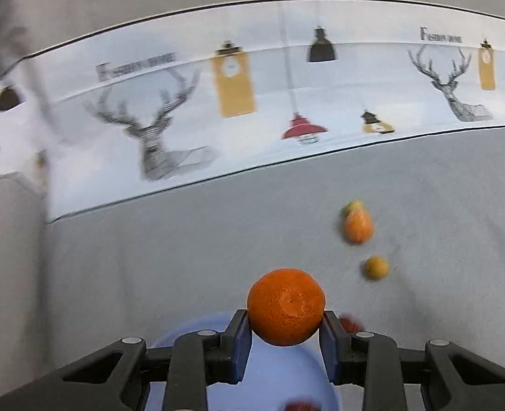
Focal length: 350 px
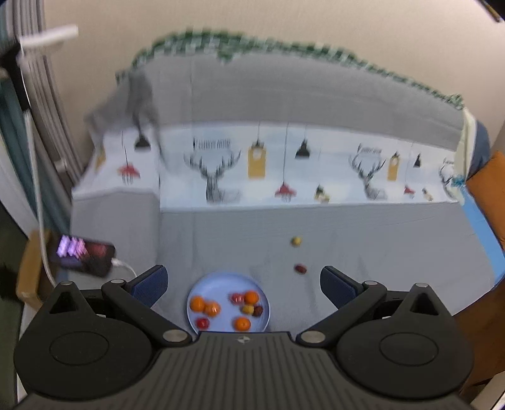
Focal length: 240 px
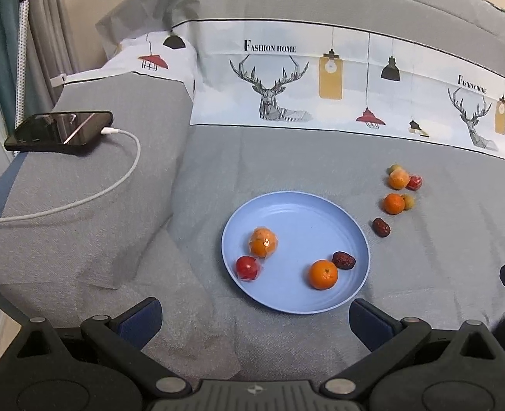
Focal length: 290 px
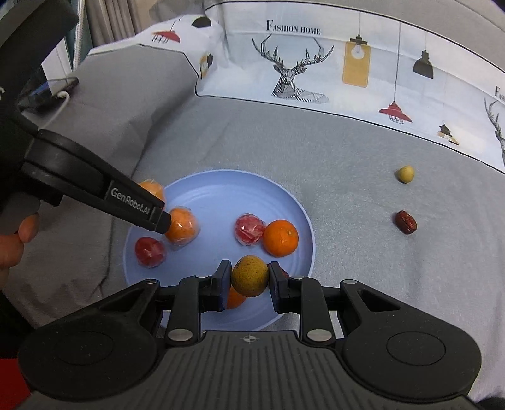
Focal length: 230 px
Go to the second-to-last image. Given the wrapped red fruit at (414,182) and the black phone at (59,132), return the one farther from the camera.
wrapped red fruit

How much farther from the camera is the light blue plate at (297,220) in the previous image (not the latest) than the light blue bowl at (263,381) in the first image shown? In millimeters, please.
135

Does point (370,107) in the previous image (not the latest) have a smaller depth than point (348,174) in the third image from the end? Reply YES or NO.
YES

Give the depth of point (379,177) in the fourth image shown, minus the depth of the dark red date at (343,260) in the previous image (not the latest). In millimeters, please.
-55

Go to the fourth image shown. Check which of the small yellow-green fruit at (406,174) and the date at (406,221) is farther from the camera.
small yellow-green fruit

